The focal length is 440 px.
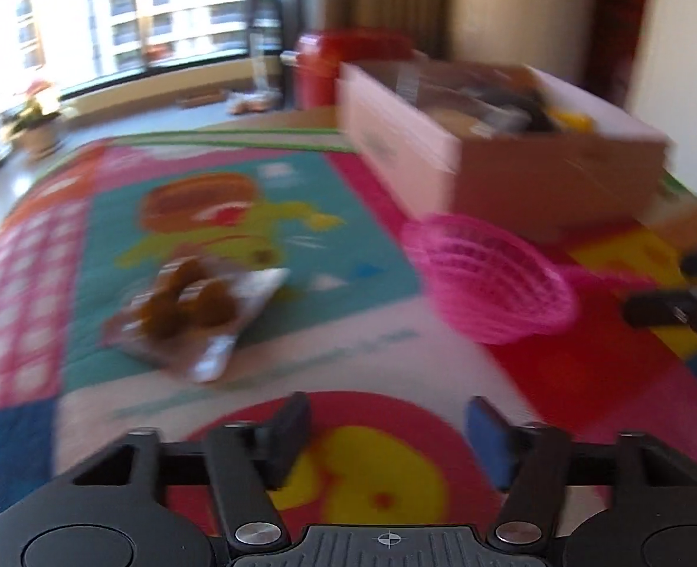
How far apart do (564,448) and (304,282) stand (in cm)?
16.7

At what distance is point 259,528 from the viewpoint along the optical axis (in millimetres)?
61

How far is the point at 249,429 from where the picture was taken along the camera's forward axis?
10.1cm

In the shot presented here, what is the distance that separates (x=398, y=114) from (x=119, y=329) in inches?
7.95

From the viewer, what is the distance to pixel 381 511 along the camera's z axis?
134 mm

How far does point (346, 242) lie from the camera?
25.9 cm

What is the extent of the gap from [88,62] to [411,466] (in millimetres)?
2987

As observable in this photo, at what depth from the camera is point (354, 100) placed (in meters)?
0.339

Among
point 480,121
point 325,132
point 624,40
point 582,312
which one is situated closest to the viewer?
point 582,312

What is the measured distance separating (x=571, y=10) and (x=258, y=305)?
3.279ft

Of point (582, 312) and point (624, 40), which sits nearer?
point (582, 312)

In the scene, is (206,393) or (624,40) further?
(624,40)

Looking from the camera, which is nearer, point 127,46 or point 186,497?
point 186,497

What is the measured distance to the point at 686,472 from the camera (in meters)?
0.063

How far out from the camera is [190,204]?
295mm

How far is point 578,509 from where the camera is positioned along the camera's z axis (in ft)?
0.399

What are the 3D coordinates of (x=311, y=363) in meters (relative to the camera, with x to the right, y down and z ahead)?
(-0.016, 0.034, 0.188)

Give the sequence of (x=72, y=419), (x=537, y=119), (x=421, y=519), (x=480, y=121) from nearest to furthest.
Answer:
(x=421, y=519)
(x=72, y=419)
(x=480, y=121)
(x=537, y=119)

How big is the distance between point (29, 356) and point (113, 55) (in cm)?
281.1

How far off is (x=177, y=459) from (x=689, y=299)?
0.612ft

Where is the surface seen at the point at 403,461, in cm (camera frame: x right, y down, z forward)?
(1.9, 6.4, 15.0)

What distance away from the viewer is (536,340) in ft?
0.637

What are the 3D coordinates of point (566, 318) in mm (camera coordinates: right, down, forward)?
(96, 15, 179)
